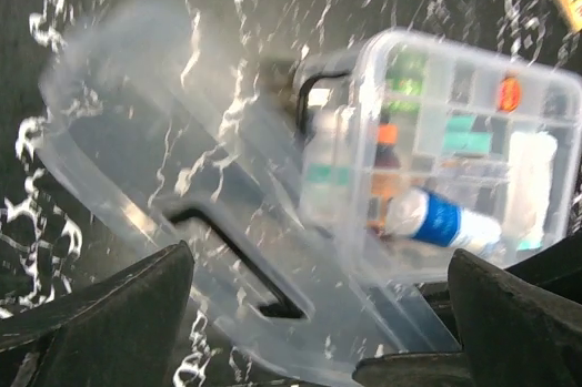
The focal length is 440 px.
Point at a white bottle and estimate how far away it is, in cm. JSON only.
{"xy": [421, 215], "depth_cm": 28.2}
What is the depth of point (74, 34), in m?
0.29
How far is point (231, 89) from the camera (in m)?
0.34
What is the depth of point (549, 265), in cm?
18.8
